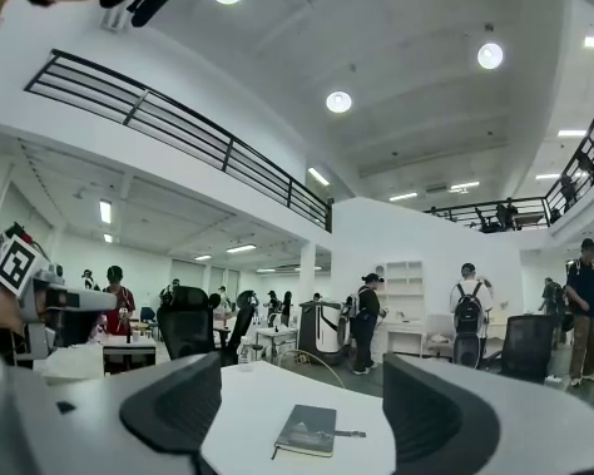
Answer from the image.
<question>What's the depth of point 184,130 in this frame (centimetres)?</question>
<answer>about 244 cm</answer>
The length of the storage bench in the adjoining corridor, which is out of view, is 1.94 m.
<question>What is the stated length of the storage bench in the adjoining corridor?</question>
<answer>1.94 m</answer>
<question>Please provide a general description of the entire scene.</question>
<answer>The photo shows a large, bright indoor workspace with white walls, ceiling lights and an upper level bordered by dark railings. Several people stand among desks and office chairs in the background. In the foreground, a dark notebook lies on a white table between the two dark jaws of a gripper.</answer>
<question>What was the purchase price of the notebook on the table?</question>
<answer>The photo cannot show that.</answer>
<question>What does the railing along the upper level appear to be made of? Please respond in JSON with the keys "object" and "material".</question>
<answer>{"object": "railing", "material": "metal"}</answer>
